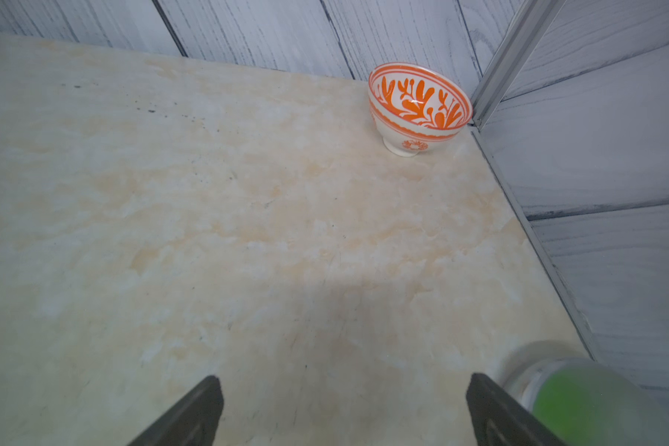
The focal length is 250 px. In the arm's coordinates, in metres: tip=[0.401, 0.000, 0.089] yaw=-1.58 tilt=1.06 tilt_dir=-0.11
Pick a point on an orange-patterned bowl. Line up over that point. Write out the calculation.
Orange-patterned bowl: pixel (421, 107)
Where the gripper would land: (325, 390)
Error right in the image: about 0.101 m
Error up in the image: about 0.284 m
Image right, in the arm's axes = (cos(yaw), sin(yaw)) = (cos(-1.58), sin(-1.58)) = (-0.009, -1.000)
Image up, in the arm's axes = (-sin(yaw), cos(yaw)) = (1.000, -0.009)
Move = error right * image right + error up * image up = 0.101 * (-0.009, -1.000) + 0.284 * (1.000, -0.009) = (0.283, -0.104) m
Target = tip + move = (0.401, 0.000) + (0.283, -0.104) = (0.684, -0.104) m
Distance to move = sqrt(0.283^2 + (-0.104)^2) = 0.302 m
Lined up before the move (within 0.02 m)? 0.302 >= 0.02, so no
